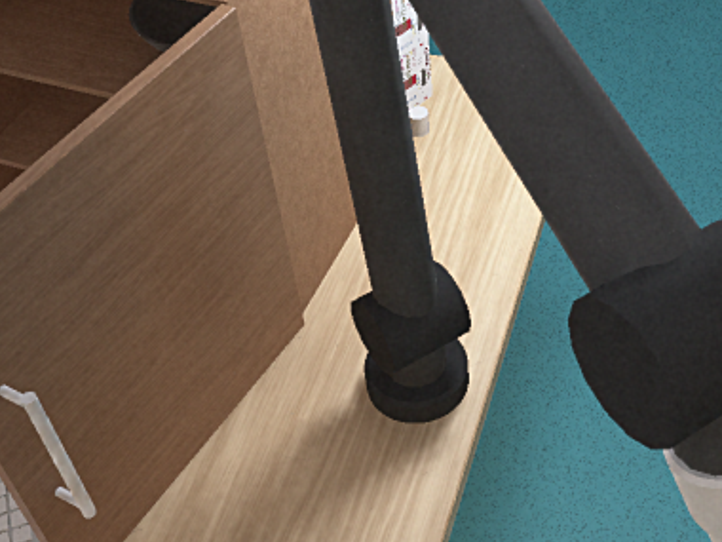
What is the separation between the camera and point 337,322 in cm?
126.1

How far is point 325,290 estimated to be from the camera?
1294mm

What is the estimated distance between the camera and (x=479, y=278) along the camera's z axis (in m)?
1.282

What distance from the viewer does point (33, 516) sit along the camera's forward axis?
97.8cm

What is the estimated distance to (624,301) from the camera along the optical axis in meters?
0.502

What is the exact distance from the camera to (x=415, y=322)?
1.075 meters

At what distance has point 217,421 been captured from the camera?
1.176m

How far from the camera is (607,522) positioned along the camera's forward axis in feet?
5.882

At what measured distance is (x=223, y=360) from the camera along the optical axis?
1.143 meters
